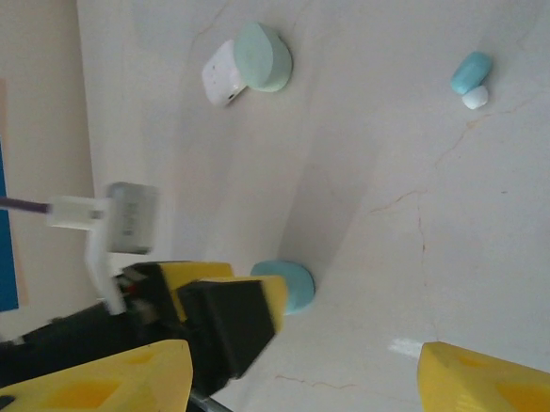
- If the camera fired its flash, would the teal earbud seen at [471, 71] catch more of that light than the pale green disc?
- Yes.
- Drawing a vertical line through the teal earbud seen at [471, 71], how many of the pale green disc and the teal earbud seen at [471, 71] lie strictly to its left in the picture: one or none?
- One.
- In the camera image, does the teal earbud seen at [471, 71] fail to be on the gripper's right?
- No.
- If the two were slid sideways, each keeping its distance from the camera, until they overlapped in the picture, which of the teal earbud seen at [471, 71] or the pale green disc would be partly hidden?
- The pale green disc.
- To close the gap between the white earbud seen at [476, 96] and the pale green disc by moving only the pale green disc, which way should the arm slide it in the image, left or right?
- Right.
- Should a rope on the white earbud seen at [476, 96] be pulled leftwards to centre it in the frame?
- Yes.
